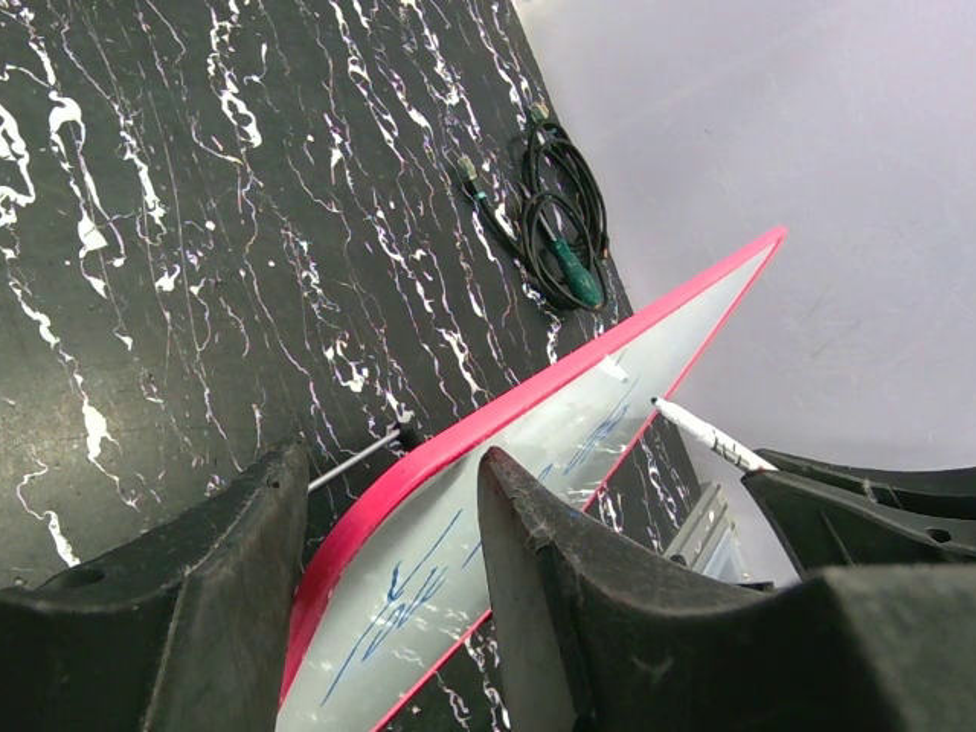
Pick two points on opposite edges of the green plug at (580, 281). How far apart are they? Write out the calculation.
True span: about 9.0 cm
Edges: (549, 242), (599, 306)
Span in the image = sqrt((599 - 549)^2 + (306 - 242)^2) = 81 px
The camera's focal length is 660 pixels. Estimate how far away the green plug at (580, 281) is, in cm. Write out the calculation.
Distance = focal length * true span / span in the image = 660 * 9.0 / 81 = 73.3 cm
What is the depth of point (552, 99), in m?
0.910
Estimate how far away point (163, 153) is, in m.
0.414
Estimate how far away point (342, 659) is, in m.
0.185
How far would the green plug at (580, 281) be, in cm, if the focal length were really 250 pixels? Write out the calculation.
Distance = focal length * true span / span in the image = 250 * 9.0 / 81 = 27.8 cm
